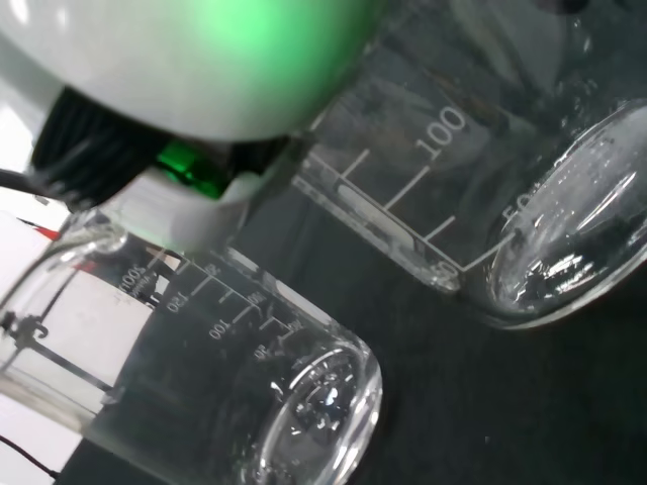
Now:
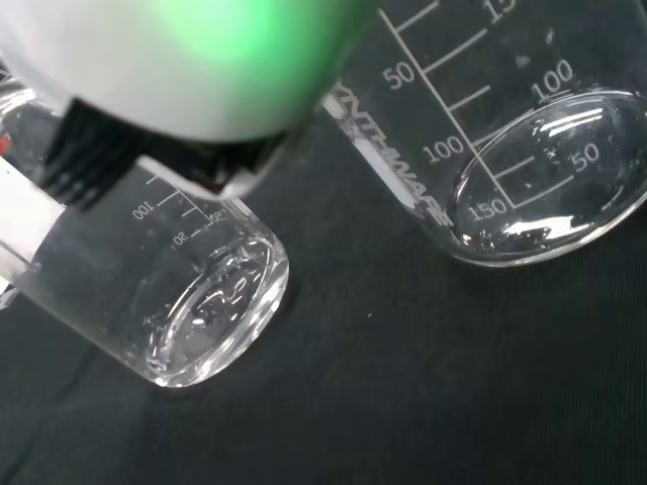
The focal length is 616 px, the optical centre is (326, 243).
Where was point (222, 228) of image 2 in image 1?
[302, 336]
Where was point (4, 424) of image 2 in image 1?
out of view
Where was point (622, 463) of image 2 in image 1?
out of view
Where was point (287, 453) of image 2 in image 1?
out of view
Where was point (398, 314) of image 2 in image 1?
[527, 429]
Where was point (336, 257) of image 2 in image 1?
[433, 354]
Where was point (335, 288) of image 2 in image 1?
[440, 395]
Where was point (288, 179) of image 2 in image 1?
[364, 264]
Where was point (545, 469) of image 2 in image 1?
out of view
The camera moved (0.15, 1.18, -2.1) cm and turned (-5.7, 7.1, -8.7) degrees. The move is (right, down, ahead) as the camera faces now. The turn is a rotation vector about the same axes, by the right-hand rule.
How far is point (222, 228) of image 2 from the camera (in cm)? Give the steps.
Match in image 1: (302, 336)
Lens distortion: small
Corrected for the turn = (302, 336) rotated by (5.7, -7.1, 8.7) degrees = (216, 265)
Shift in y = 265 - 228 = 37 px
Pixels from centre = 265 - 243 = 22 px
Depth = (focal length * move down - pixels from centre * move ahead) / shift = (616 * 1.18 - 22 * (-2.1)) / 37 = (726.88 - (-46.2)) / 37 = 773.08 / 37 = 20.9 cm
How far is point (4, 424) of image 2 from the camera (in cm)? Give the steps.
Match in image 1: out of view, so can't triangulate
Estimated depth ≈ 28.2 cm
